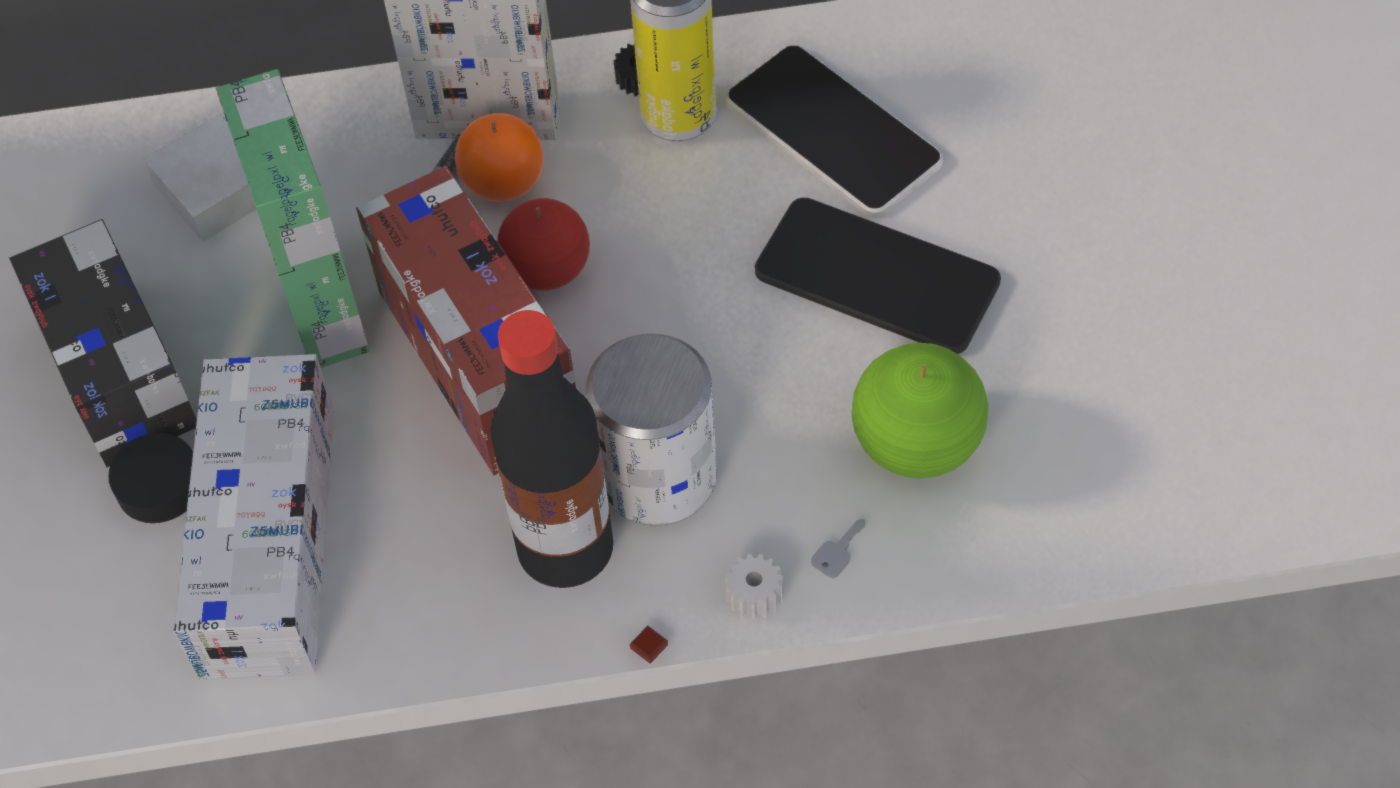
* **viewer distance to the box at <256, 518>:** 1.27 metres
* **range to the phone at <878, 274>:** 1.42 metres
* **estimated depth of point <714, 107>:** 1.49 metres
